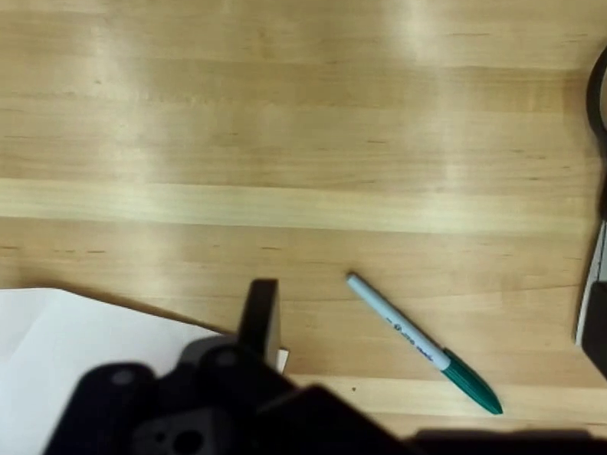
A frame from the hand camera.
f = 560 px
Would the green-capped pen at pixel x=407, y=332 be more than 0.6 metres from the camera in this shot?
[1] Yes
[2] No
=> [2]
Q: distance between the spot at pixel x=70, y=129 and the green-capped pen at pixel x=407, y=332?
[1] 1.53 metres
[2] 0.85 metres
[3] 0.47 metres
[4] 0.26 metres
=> [4]
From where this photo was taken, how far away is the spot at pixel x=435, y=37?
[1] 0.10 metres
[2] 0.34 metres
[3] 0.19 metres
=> [2]
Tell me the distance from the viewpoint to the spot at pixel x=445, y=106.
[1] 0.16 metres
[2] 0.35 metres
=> [2]
